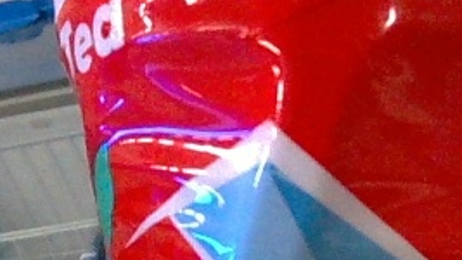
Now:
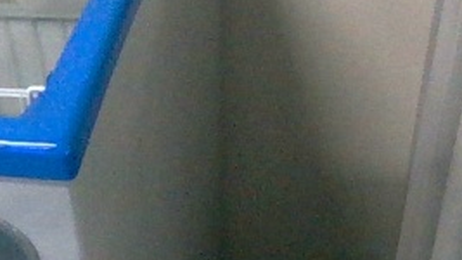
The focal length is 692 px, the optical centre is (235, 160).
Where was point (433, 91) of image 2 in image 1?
hidden
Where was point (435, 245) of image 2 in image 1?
out of view
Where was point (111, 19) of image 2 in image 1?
hidden
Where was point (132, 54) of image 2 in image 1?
hidden
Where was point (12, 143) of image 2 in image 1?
out of view
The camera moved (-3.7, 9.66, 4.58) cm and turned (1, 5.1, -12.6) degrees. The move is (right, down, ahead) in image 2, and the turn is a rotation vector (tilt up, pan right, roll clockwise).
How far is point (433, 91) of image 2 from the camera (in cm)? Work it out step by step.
In image 1: hidden, so can't triangulate
Depth by eye ≈ 68.8 cm
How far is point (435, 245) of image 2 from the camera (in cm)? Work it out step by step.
In image 1: out of view, so can't triangulate
Depth by eye ≈ 72.6 cm
